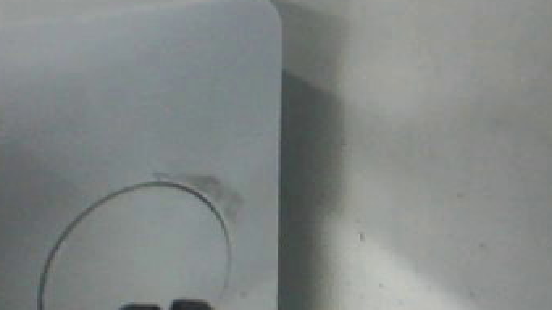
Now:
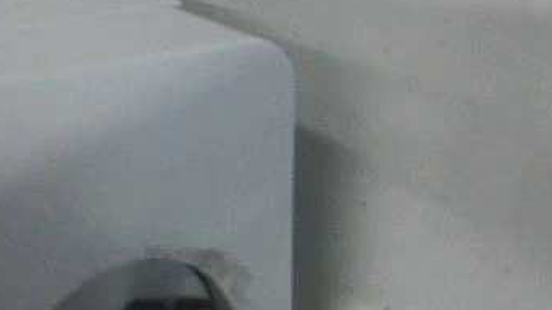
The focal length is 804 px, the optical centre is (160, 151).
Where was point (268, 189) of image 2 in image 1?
[258, 125]
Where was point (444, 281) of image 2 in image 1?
[410, 206]
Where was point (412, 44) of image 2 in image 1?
out of view
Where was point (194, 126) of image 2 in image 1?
[194, 68]
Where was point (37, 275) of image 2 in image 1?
[60, 191]
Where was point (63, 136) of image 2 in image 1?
[83, 72]
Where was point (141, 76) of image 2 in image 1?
[149, 23]
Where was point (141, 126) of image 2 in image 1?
[149, 66]
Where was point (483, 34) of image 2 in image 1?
out of view
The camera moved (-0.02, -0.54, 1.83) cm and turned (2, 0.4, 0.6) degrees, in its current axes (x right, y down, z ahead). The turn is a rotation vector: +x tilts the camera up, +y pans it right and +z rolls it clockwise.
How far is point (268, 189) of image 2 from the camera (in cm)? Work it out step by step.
Same point in image 1: (258, 125)
Lens distortion: small
With the camera's turn undone = (258, 125) rotated by (-2, -0.4, -0.6) degrees = (252, 152)
Shift in y = 152 - 189 = -37 px
Pixels from centre = 152 - 151 = 1 px
Depth = (focal length * move down - pixels from centre * move ahead) / shift = (804 * (-0.54) - 1 * 1.83) / (-37) = (-434.16 - 1.83) / (-37) = -435.99 / (-37) = 11.8 cm
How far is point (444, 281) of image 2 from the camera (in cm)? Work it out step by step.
Same point in image 1: (410, 206)
Lens distortion: small
With the camera's turn undone = (410, 206) rotated by (-2, -0.4, -0.6) degrees = (405, 232)
Shift in y = 232 - 281 = -49 px
Pixels from centre = 232 - 151 = 81 px
Depth = (focal length * move down - pixels from centre * move ahead) / shift = (804 * (-0.54) - 81 * 1.83) / (-49) = (-434.16 - 148.23) / (-49) = -582.39 / (-49) = 11.9 cm
